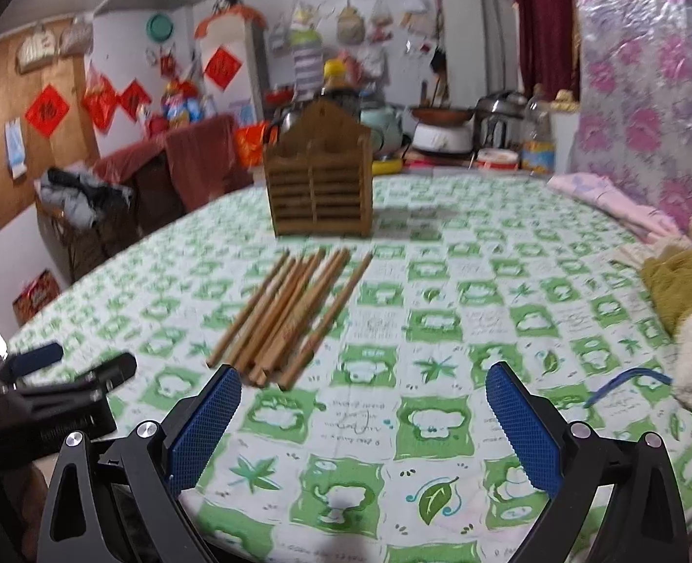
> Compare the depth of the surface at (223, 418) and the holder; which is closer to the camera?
surface at (223, 418)
